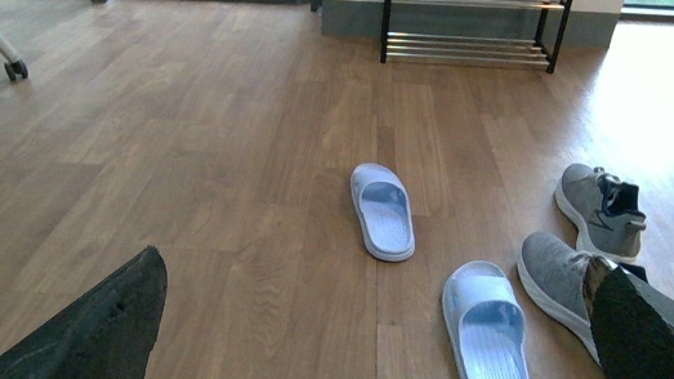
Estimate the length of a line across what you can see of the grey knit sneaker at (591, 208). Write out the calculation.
Real span ≈ 15.7 cm
Edges: (556, 198), (644, 225)
Apparent span = √((644 - 556)² + (225 - 198)²) = 92 px
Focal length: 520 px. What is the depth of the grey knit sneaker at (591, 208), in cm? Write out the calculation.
Depth = focal length · real span / apparent span = 520 · 15.7 / 92 = 88.7 cm
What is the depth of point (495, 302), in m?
0.666
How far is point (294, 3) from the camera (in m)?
2.059
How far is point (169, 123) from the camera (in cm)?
120.0
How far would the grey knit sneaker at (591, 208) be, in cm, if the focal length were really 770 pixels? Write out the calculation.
Depth = focal length · real span / apparent span = 770 · 15.7 / 92 = 131.4 cm
